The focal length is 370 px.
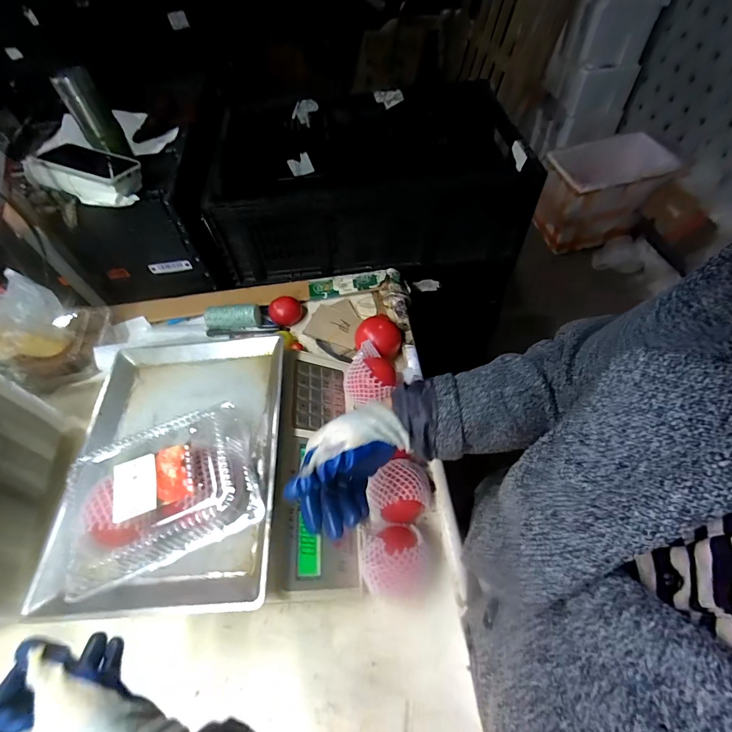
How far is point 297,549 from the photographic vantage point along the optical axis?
0.452m

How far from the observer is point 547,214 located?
181.6cm

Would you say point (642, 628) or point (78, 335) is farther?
point (78, 335)

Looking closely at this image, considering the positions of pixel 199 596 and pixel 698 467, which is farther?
pixel 199 596

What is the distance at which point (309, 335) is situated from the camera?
704mm

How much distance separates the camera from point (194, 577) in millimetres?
413

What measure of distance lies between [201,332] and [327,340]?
246 millimetres

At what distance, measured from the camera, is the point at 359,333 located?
0.663 metres

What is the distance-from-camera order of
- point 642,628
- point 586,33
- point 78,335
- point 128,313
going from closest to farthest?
point 642,628
point 78,335
point 128,313
point 586,33

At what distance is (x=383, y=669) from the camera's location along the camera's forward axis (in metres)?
0.450

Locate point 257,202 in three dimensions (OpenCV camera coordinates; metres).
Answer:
(-0.185, -0.279, 0.640)

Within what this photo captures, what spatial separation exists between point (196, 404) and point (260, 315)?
241 millimetres

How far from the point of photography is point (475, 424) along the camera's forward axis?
1.257 feet

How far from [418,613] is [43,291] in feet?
2.274

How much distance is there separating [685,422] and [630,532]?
59 millimetres

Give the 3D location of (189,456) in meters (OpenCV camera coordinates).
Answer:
(-0.187, 0.096, 0.397)

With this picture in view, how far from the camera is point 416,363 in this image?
0.632 meters

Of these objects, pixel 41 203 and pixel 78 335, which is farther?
pixel 78 335

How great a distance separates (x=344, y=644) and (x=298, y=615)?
0.067m

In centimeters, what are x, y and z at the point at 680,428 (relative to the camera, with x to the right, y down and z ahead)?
(15.0, 3.0, 17.9)

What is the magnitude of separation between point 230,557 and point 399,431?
9.54 inches

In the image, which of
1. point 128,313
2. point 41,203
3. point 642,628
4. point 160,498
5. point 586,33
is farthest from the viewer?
point 586,33

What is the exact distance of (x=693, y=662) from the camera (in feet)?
0.445
